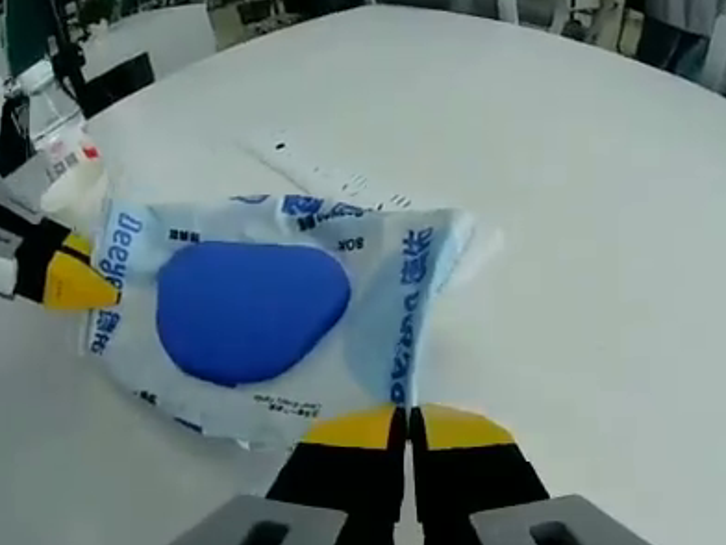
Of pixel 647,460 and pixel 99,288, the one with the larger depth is pixel 99,288.
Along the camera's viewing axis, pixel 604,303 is 222 millimetres out.
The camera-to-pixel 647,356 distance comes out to 190 millimetres.
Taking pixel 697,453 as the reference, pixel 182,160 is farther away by 268 millimetres.
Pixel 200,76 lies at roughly 624 millimetres from the camera.
